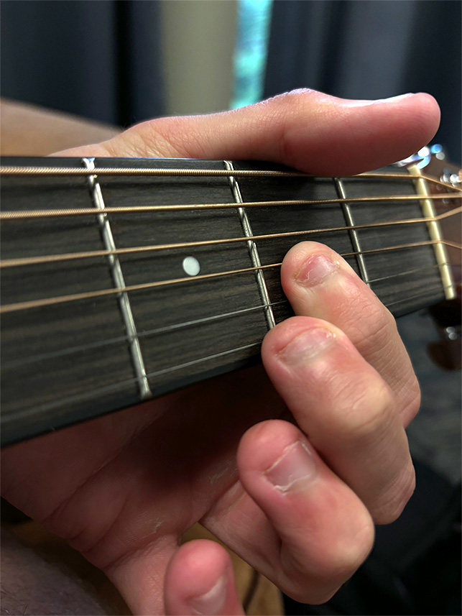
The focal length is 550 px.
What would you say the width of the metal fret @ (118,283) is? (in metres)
Roughly 0.002 m.
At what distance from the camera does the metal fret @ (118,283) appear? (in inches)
About 4.5 in.
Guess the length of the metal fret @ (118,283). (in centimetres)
About 5.1 cm, I think.
